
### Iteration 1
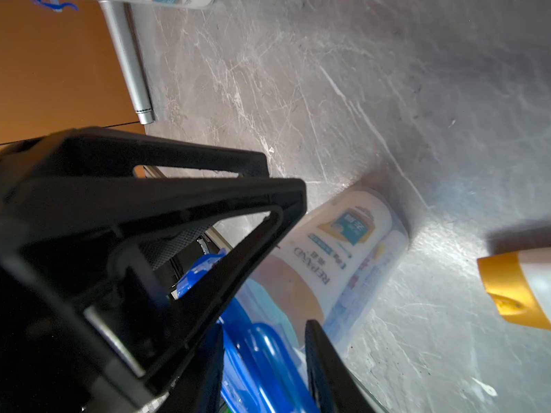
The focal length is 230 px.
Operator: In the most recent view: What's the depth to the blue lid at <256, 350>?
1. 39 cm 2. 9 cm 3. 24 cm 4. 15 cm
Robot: 2.

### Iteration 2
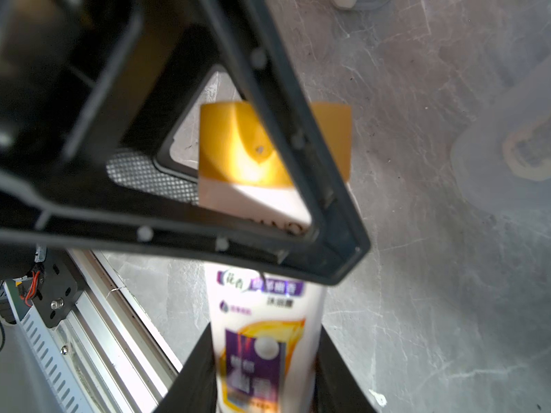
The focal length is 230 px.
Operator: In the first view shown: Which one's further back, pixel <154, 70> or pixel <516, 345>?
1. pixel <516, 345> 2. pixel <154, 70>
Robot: 2.
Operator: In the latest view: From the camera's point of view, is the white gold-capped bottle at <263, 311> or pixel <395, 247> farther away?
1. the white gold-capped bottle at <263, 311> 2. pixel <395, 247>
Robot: 2.
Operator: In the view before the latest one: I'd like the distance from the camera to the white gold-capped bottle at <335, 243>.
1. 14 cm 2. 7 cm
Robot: 1.
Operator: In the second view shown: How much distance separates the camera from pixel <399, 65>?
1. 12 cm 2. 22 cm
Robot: 2.
